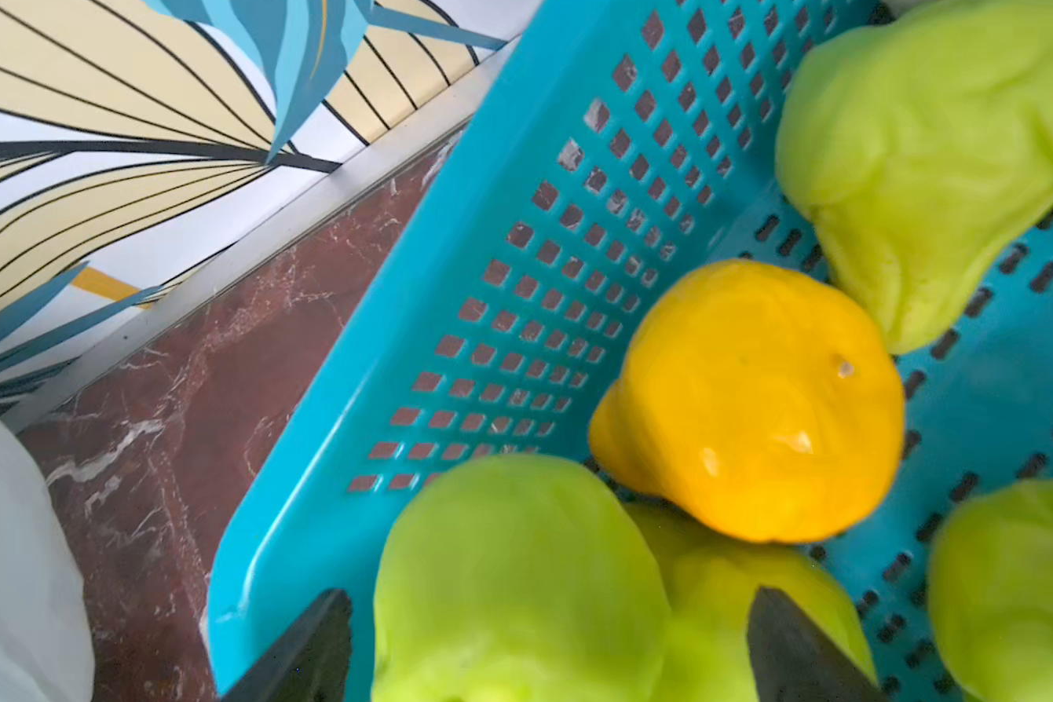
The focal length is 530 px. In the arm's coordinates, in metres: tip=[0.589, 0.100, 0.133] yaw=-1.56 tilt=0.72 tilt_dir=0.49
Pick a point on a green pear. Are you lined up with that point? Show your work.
Green pear: pixel (515, 625)
Where the gripper would land if lowered straight down: (566, 602)
Gap right in the image ≈ -0.008 m
Gap up in the image ≈ -0.003 m
Image right, in the arm's axes = (cos(yaw), sin(yaw)) = (cos(-1.56), sin(-1.56)) = (0.011, -1.000)
Image up, in the arm's axes = (-sin(yaw), cos(yaw)) = (1.000, 0.011)
Move = gap right × image right + gap up × image up = -0.008 × (0.011, -1.000) + (-0.003) × (1.000, 0.011) = (-0.003, 0.008) m
Target = tip + move = (0.589, 0.100) + (-0.003, 0.008) = (0.586, 0.108) m
Distance to move = √((-0.003)² + 0.008²) = 0.009 m
Lined up (within 0.02 m)? 0.009 < 0.02, so yes
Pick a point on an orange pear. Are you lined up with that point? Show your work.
Orange pear: pixel (751, 405)
Where the gripper would land if lowered straight down: (566, 602)
Gap right in the image ≈ 0.034 m
Gap up in the image ≈ 0.036 m
Image right, in the arm's axes = (cos(yaw), sin(yaw)) = (cos(-1.56), sin(-1.56)) = (0.011, -1.000)
Image up, in the arm's axes = (-sin(yaw), cos(yaw)) = (1.000, 0.011)
Move = gap right × image right + gap up × image up = 0.034 × (0.011, -1.000) + 0.036 × (1.000, 0.011) = (0.036, -0.034) m
Target = tip + move = (0.589, 0.100) + (0.036, -0.034) = (0.625, 0.066) m
Distance to move = √(0.036² + (-0.034)²) = 0.050 m
Lined up (within 0.02 m)? 0.050 ≥ 0.02, so no
